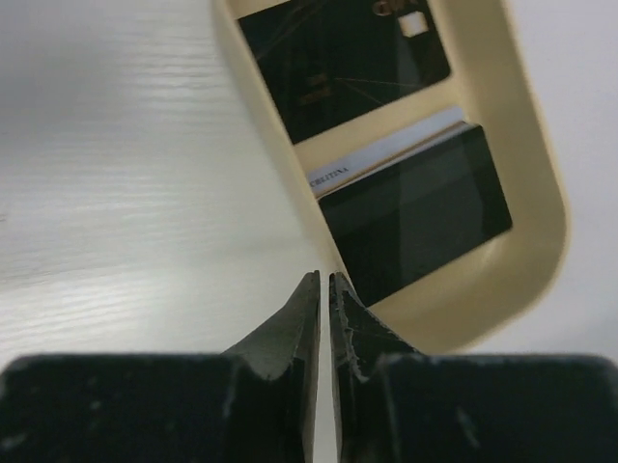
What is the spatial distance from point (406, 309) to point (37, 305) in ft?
0.523

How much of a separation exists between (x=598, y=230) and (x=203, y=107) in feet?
0.719

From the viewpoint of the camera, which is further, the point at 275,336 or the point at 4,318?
the point at 4,318

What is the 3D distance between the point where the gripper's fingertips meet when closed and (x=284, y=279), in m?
0.044

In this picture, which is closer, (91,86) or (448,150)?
(91,86)

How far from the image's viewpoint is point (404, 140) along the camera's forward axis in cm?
19.3

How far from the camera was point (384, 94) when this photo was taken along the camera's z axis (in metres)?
0.187

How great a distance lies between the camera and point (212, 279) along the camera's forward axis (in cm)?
18.3

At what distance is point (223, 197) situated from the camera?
0.590 ft

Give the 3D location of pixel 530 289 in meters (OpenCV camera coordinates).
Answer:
(0.111, 0.029, 0.203)

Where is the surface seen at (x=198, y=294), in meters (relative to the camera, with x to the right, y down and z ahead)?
(-0.047, 0.027, 0.182)

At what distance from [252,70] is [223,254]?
3.07 inches

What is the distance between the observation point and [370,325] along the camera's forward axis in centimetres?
9.5

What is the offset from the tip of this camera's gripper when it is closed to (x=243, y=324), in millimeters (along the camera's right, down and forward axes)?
(-34, 24, 39)

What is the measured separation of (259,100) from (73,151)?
7.5cm

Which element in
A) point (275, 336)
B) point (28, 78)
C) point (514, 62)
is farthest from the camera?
point (514, 62)

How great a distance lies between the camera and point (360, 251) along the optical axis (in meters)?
0.190

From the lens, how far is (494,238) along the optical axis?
210 mm

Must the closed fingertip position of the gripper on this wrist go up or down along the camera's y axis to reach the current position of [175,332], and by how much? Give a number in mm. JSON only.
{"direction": "down", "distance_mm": 26}

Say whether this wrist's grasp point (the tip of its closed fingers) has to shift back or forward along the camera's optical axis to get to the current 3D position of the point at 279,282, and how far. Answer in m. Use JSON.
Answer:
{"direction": "forward", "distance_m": 0.040}

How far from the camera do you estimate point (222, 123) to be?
0.176 meters

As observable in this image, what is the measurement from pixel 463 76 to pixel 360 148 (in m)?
0.062

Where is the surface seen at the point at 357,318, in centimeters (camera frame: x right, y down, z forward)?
(1.2, 2.1, 9.9)

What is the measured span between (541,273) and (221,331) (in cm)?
15.8

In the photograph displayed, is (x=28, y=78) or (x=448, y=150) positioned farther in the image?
(x=448, y=150)

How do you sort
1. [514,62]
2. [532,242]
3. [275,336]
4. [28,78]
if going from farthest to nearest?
[532,242], [514,62], [28,78], [275,336]

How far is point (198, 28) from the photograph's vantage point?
0.170 m
